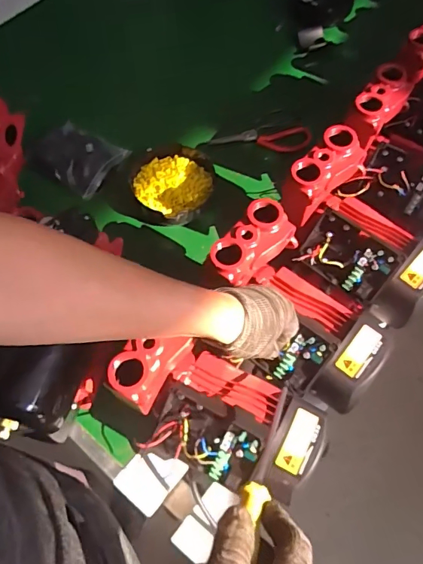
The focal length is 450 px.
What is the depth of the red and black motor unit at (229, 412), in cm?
48.5
